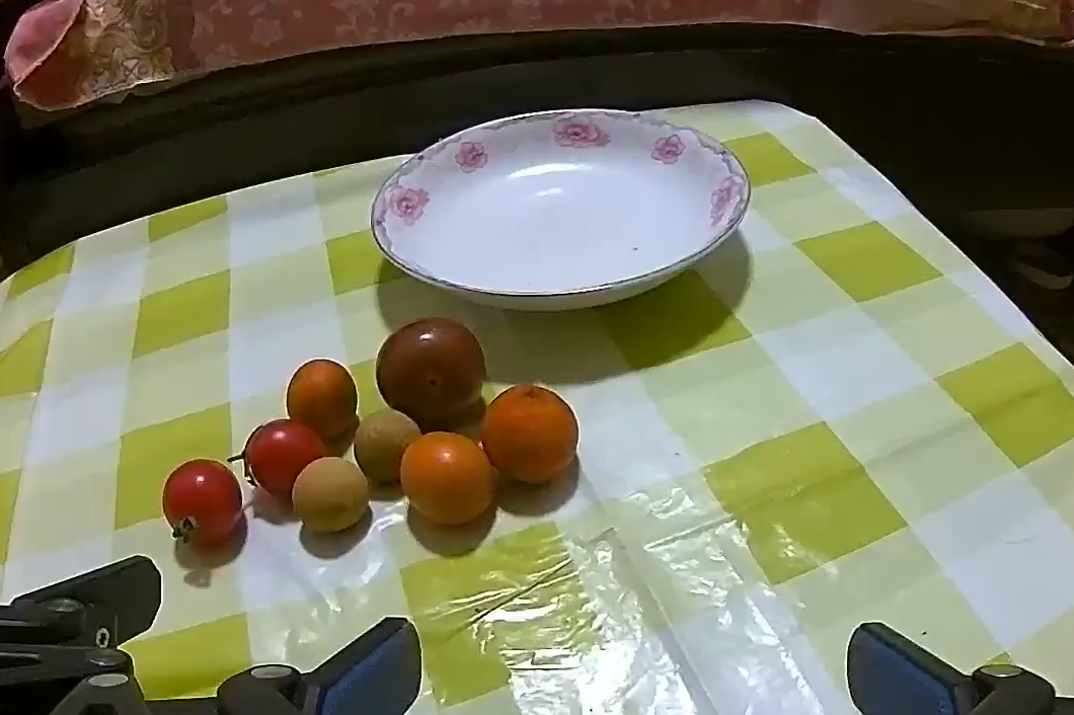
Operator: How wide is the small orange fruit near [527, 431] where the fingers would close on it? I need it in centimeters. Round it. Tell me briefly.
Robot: Just about 3 centimetres.
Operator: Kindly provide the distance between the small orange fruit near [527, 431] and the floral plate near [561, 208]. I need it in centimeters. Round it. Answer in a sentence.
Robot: It's about 18 centimetres.
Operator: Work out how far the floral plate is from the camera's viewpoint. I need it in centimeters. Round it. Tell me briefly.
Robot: Close to 38 centimetres.
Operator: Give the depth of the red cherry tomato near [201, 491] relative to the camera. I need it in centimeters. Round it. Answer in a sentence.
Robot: It's roughly 23 centimetres from the lens.
